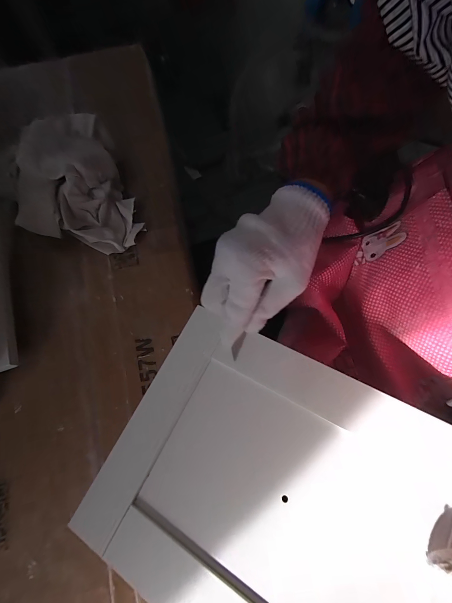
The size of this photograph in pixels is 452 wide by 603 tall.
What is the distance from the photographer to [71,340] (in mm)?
290

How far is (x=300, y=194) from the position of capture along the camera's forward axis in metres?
0.24

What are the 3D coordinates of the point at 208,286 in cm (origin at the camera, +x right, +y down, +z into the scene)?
(-1.5, -1.3, 24.0)

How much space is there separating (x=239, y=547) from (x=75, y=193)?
362mm

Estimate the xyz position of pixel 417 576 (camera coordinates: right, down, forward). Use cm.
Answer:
(13.3, 19.0, 19.2)

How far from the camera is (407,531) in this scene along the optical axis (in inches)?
7.89

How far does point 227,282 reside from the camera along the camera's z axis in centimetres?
23.5

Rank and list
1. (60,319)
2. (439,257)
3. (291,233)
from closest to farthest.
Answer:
(291,233) < (439,257) < (60,319)

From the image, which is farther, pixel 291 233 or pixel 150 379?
pixel 150 379

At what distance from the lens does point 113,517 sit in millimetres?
224

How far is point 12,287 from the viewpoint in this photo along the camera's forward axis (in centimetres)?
29.9

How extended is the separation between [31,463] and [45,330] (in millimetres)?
125

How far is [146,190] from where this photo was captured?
34.6cm

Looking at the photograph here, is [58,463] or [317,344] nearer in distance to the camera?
[58,463]

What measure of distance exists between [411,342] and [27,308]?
1.288ft

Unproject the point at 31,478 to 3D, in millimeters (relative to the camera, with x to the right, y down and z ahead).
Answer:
(-178, 161, 252)

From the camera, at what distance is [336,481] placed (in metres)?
0.22

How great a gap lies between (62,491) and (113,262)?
0.23 meters

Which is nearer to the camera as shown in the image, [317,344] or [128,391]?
[128,391]

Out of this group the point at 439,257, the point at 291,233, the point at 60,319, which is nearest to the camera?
the point at 291,233

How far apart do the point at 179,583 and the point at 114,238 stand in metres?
0.31

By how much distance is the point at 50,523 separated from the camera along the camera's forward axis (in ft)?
0.79

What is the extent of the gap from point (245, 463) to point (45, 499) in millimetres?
183
